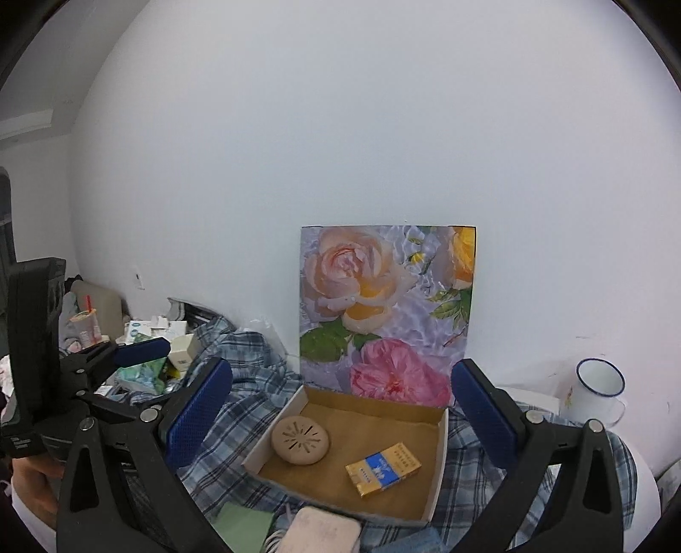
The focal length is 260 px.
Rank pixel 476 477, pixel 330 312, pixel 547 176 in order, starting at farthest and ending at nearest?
pixel 330 312, pixel 547 176, pixel 476 477

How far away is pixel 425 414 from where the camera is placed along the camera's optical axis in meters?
0.342

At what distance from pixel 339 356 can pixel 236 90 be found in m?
0.606

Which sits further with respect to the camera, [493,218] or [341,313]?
[341,313]

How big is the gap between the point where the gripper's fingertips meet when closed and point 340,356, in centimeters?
32.9

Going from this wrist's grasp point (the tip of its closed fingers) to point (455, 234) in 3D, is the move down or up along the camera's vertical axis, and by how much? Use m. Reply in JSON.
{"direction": "up", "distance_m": 0.108}

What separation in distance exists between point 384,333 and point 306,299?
155 mm

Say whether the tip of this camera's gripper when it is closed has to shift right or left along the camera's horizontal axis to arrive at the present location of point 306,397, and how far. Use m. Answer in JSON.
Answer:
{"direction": "left", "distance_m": 0.058}

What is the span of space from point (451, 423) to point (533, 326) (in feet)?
0.698

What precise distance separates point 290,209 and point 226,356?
1.016 ft

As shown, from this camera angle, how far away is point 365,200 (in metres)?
0.410

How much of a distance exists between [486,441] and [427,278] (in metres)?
0.314

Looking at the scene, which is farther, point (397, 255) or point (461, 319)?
point (397, 255)

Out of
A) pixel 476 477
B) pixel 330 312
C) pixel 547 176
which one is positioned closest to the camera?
pixel 476 477

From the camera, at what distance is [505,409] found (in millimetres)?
66

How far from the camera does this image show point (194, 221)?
1.948ft

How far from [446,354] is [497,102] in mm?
401

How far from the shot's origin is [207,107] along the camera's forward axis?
0.471 m

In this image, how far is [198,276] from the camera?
2.114 feet

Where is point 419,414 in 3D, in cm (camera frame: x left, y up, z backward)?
(-11.9, -19.5, -34.6)

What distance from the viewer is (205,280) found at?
0.637 meters

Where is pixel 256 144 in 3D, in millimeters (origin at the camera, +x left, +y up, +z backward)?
(170, 283, -457)

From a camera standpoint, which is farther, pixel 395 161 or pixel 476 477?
pixel 395 161

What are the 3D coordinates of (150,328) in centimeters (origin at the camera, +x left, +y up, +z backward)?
(46.6, -10.9, -51.5)

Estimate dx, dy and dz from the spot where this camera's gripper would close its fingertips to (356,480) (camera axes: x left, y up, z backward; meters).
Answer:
(-0.019, -0.208, -0.129)

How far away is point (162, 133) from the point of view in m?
0.560

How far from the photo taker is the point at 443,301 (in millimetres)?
360
